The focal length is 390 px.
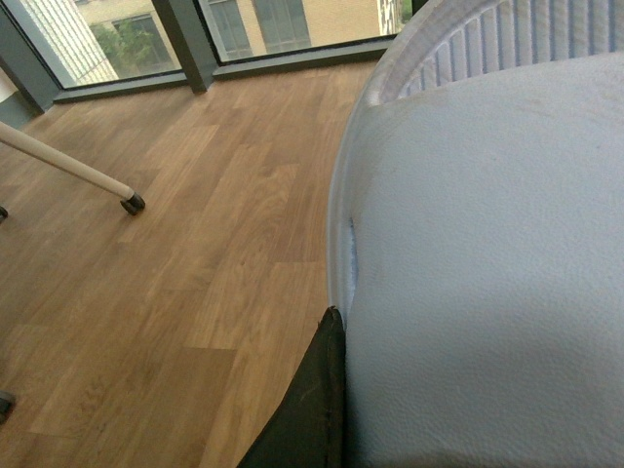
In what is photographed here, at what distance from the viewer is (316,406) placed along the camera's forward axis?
6.5 cm

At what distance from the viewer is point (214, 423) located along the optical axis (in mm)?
569

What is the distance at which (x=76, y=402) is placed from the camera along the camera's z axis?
0.657 metres

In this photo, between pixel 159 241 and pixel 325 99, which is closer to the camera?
pixel 159 241

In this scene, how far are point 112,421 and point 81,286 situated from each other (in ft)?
1.226

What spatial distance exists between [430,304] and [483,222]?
1.8 centimetres

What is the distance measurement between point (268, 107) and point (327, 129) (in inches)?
10.63

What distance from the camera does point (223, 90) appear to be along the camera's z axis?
4.605 feet

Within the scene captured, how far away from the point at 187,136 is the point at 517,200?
4.173ft

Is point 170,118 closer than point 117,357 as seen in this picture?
No

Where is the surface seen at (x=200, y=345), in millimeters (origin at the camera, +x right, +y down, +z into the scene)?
(-192, 183, 671)

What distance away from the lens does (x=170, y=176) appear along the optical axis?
1079 mm

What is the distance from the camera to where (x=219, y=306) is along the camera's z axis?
721 mm

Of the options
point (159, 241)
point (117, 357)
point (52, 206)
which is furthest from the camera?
point (52, 206)

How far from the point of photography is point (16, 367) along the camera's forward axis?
76.2 centimetres

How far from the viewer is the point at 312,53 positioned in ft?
4.247

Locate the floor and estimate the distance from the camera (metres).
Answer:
[195,292], 0.765 metres

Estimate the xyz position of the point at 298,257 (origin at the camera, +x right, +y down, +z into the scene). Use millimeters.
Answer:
(-25, 36, 762)
